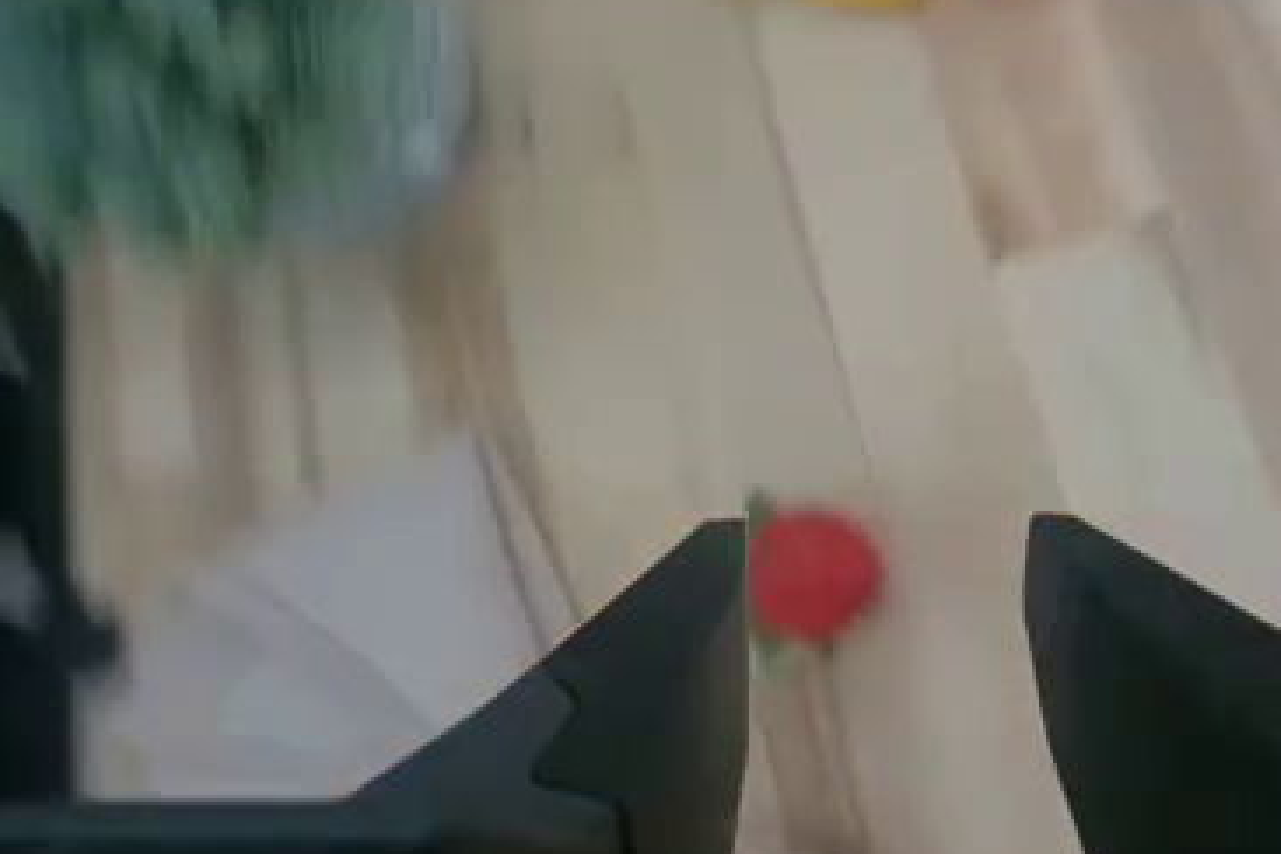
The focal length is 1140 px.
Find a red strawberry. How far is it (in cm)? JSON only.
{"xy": [813, 561], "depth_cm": 26.1}
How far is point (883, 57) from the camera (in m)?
0.311
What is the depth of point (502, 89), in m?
0.359
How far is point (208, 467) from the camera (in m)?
0.369
